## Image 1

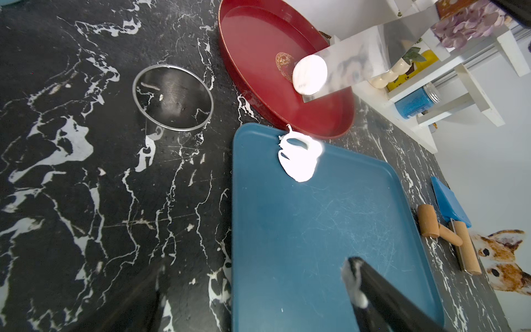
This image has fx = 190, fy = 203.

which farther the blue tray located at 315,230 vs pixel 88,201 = blue tray located at 315,230
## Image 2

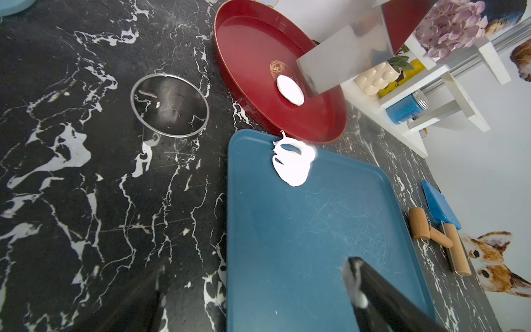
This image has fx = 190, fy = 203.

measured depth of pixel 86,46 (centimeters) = 20
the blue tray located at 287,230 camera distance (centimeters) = 23
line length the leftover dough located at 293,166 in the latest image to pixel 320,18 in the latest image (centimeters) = 44
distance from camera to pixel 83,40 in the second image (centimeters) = 20
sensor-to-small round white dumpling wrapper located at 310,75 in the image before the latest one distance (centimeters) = 33
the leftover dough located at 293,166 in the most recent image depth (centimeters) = 28
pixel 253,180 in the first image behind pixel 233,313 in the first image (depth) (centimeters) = 7
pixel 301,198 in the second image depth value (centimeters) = 27
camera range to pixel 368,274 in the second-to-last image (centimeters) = 9
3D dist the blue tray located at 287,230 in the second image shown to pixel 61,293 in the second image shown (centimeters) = 20
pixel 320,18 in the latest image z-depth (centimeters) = 49
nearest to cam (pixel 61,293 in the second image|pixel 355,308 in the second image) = pixel 355,308 in the second image
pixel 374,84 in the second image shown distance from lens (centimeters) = 51
